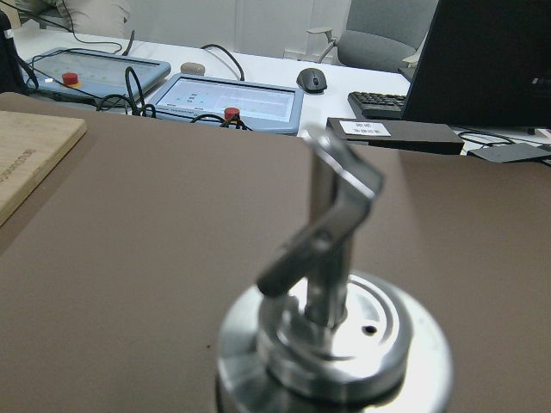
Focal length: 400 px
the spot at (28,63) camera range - 865 mm
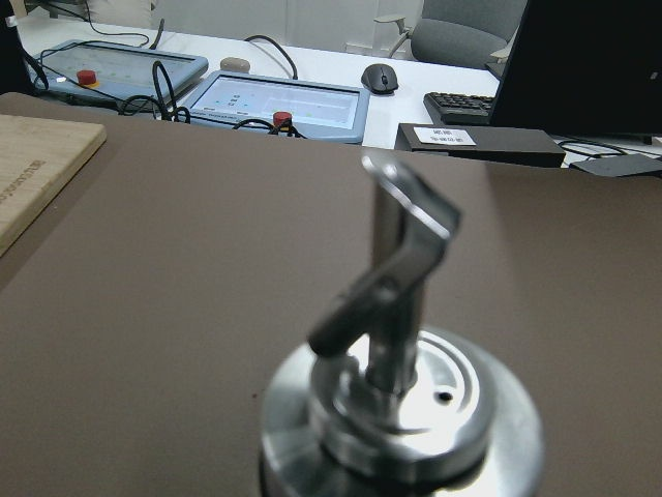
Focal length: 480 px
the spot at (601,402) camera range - 305 mm
